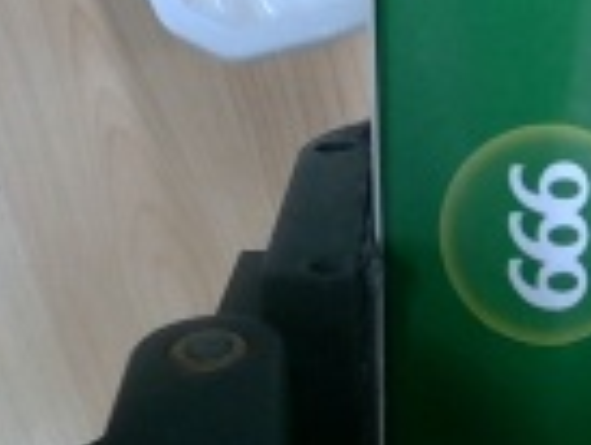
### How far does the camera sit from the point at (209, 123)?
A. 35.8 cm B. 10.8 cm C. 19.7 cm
A.

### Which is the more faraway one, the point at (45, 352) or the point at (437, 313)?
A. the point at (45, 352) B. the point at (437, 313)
A.

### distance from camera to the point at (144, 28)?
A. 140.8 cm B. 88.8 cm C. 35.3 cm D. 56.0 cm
C.

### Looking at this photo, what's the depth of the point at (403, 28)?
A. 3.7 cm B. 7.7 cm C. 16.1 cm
B.

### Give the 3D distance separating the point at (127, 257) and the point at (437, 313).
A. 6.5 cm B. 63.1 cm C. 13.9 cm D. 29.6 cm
D.

